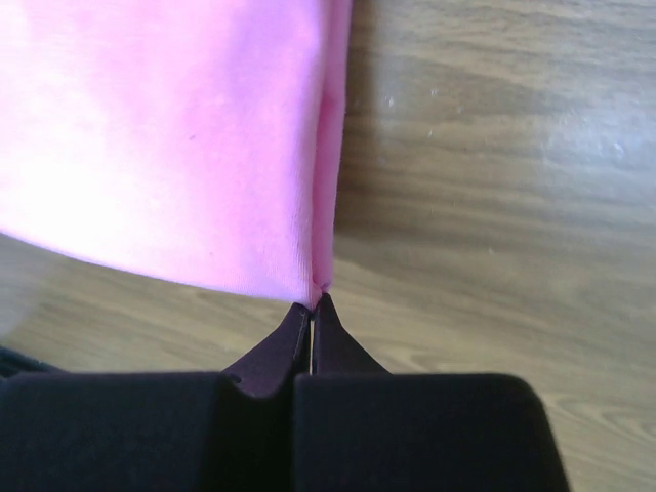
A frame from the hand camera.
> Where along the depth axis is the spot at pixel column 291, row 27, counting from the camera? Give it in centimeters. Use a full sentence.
Measured from the camera, the spot at pixel column 291, row 27 is 12.2 cm away.
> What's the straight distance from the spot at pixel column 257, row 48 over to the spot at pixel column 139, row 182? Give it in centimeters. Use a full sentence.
Measured in 3D, the distance from the spot at pixel column 257, row 48 to the spot at pixel column 139, row 182 is 7.3 cm.
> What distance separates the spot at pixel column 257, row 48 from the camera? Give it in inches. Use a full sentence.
From the viewpoint of this photo, the spot at pixel column 257, row 48 is 5.1 in away.
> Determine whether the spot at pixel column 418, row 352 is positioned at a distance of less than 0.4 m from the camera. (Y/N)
Y
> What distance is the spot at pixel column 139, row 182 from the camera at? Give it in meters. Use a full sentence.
The camera is separated from the spot at pixel column 139, row 182 by 0.161 m.
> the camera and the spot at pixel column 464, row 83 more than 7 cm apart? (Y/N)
Y
